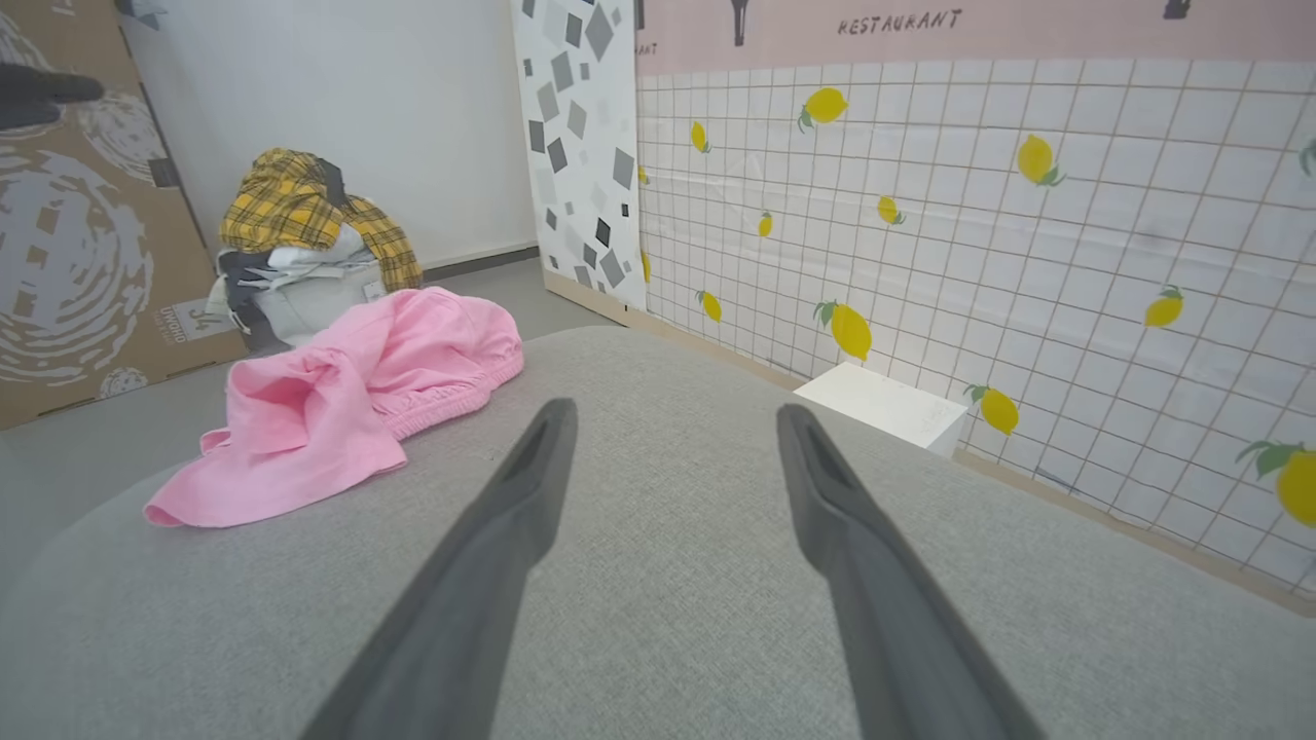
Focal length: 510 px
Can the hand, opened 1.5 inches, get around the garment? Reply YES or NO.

NO

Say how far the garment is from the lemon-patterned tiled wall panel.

Approx. 29.6 inches

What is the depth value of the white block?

Approx. 30.7 inches

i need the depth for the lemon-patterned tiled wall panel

Approx. 27.2 inches

